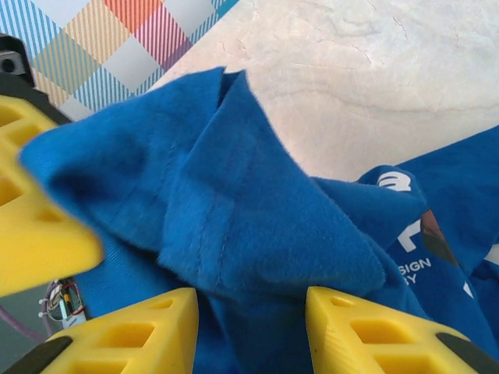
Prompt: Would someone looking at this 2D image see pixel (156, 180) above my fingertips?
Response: Yes.

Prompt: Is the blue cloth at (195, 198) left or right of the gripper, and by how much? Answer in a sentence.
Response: I'd say 0.015 m left.

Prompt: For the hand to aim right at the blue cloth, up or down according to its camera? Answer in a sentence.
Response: Shift up.

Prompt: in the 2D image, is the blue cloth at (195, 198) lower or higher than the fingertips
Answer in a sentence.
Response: The blue cloth at (195, 198) is higher in the 2D image.

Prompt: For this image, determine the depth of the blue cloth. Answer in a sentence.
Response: I'd estimate 0.080 m.

